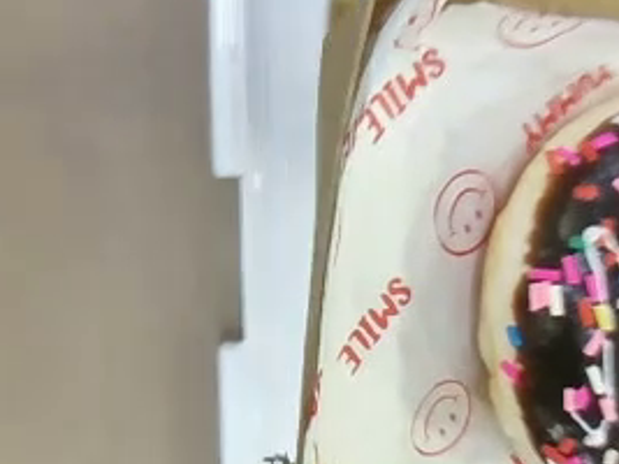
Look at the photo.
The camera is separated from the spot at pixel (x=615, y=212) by 164 millimeters.
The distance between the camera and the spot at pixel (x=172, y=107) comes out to 482 millimeters.
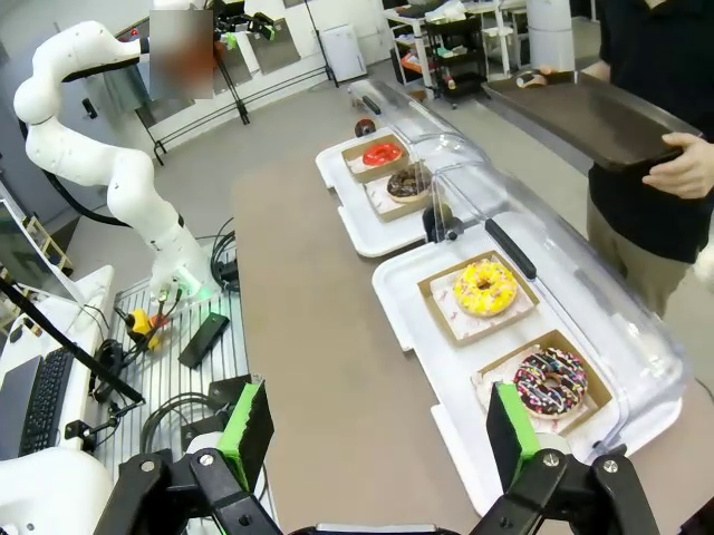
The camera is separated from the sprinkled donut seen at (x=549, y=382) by 459 millimeters.
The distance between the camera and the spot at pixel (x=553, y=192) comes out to 1947 millimeters.
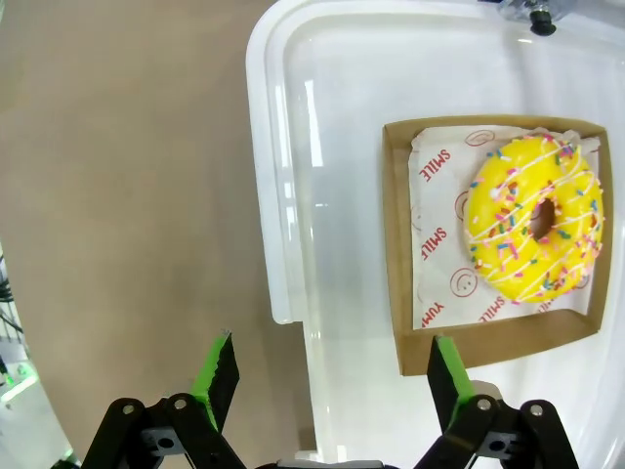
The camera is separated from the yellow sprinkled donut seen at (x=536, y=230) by 174 millimeters.
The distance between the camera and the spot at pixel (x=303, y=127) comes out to 187 millimeters.
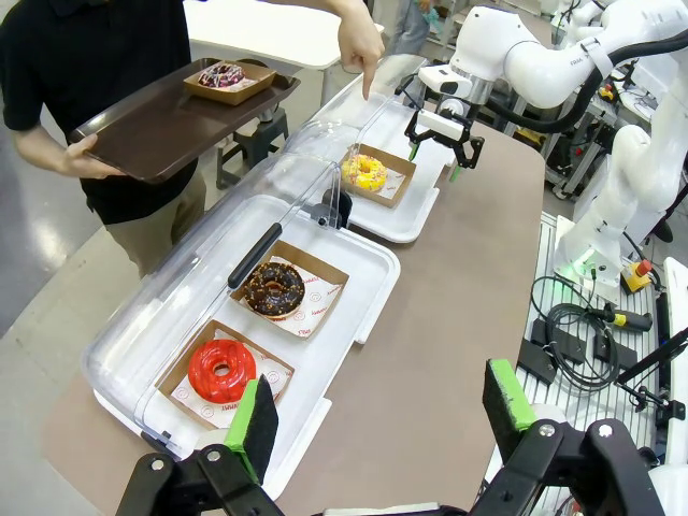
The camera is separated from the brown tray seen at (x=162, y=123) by 525 millimeters.
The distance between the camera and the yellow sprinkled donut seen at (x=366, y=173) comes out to 763 millimeters.
